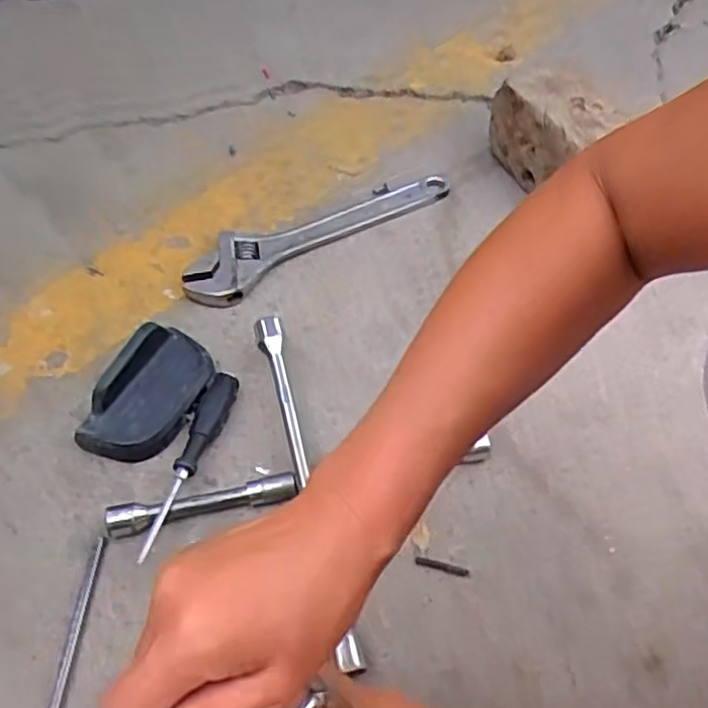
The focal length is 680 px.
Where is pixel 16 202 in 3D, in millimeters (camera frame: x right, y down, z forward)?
(-400, -179, 812)

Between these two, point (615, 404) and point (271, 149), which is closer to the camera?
point (615, 404)

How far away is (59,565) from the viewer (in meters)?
0.58

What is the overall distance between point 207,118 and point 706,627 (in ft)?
2.77

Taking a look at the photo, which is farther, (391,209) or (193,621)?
(391,209)

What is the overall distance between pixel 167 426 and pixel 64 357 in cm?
14.9

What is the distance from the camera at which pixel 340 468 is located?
12.48 inches

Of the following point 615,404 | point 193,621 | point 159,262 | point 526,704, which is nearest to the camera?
point 193,621

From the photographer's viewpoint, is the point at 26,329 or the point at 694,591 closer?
the point at 694,591

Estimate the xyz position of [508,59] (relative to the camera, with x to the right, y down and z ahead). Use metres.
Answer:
(0.259, -0.495, 1.150)

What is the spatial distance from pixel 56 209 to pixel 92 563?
43.3 cm

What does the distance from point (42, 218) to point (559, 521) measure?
0.66m

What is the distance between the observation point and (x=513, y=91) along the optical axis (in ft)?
2.88

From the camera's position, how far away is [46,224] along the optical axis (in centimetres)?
80.1

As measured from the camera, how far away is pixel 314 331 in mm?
746

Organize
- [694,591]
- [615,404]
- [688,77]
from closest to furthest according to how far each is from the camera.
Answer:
[694,591] → [615,404] → [688,77]

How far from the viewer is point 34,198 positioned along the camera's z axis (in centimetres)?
81.9

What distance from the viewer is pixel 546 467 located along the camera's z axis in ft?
2.12

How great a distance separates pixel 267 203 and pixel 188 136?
0.581 ft

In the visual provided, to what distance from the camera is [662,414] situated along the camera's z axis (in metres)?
0.70

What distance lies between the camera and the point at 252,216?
2.767 ft

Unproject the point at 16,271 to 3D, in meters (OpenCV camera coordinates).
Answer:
(-0.378, -0.092, 0.767)

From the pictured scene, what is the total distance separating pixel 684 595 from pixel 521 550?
0.457 feet
